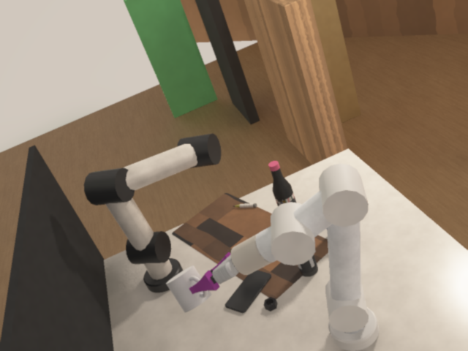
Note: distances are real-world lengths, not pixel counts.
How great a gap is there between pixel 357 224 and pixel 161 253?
2.282 feet

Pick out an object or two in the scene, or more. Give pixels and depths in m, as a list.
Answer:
- nut [270,301]: 1.444 m

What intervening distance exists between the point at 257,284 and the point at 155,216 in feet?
7.50

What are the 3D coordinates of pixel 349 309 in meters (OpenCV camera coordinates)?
(0.255, 0.297, 1.176)

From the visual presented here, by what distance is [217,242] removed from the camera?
68.79 inches

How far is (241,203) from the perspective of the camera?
188.7 cm

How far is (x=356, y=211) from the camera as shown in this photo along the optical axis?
40.52 inches

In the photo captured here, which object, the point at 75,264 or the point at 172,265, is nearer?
the point at 75,264

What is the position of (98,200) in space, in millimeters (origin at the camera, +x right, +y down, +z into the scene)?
(-370, 69, 1449)

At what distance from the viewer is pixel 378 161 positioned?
133.52 inches

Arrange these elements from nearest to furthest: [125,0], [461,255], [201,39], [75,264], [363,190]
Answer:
[363,190] < [461,255] < [75,264] < [125,0] < [201,39]

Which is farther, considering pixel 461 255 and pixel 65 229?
pixel 65 229

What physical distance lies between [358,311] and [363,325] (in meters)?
0.05

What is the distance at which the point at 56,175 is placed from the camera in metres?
4.82

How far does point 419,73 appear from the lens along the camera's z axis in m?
4.18

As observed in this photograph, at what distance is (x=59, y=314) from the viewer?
3.910 ft

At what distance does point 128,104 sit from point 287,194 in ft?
14.44

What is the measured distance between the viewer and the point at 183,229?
187.3 centimetres
